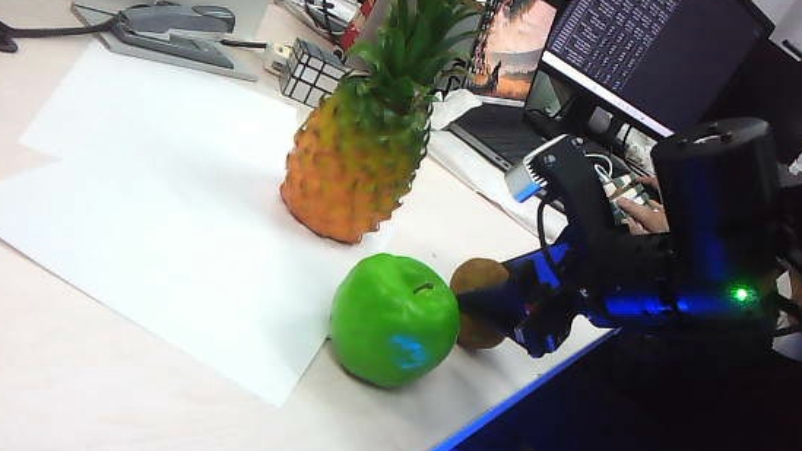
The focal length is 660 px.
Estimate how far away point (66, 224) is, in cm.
39.0
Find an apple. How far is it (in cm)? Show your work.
Position in the image: (393, 311)
Endpoints: (344, 367), (437, 274)
Size in the image = √((437 − 344)² + (367 − 274)²) = 132 px
Actual size ≈ 8.2 cm
Depth = focal length × actual size / size in the image = 660 × 8.2 / 132 = 41.0 cm
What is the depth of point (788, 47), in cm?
237.9
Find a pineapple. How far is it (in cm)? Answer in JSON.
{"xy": [361, 143], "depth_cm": 49.7}
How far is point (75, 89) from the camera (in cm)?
53.2
